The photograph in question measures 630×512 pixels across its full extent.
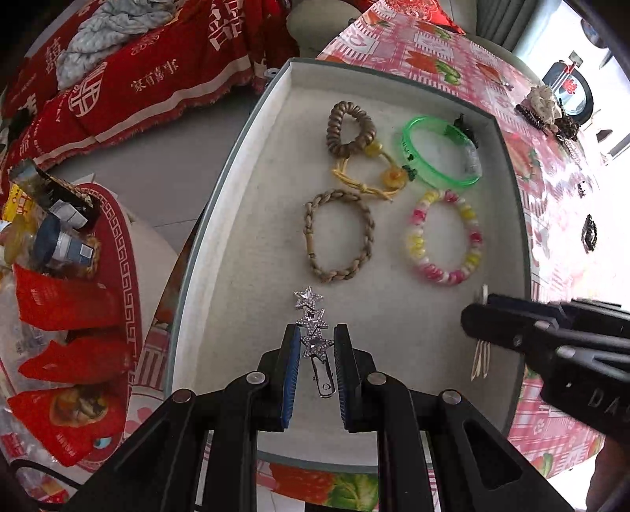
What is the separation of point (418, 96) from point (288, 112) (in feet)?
0.41

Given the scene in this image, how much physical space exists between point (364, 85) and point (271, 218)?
157 mm

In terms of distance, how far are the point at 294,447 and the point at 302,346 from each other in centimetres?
6.1

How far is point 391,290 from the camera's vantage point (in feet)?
0.48

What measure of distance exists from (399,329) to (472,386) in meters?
0.08

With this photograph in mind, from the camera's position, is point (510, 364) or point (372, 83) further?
point (372, 83)

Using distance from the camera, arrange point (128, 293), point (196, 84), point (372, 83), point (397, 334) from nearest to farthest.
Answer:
point (397, 334) < point (372, 83) < point (128, 293) < point (196, 84)

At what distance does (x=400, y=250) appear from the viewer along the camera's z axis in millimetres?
151

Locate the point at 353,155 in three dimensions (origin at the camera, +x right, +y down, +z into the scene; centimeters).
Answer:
(2.7, -8.5, 16.5)

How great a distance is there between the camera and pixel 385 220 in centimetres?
15.6

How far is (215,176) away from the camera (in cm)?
77.2

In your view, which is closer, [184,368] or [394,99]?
[184,368]

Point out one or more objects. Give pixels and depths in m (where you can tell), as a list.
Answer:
- white tray (236, 204): 0.153 m
- yellow cord bracelet (373, 177)
- black hair clip (589, 232)
- green bangle (439, 151)
- braided tan hair tie (339, 237)
- silver star hair clip (310, 315): 0.132 m

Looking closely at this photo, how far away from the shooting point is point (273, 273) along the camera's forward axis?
0.15 meters

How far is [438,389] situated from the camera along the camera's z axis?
0.13m

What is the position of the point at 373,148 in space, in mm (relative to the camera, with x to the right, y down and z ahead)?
(41, -90, 161)

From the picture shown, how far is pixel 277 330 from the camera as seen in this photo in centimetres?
13.9

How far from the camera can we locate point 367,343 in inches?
5.43
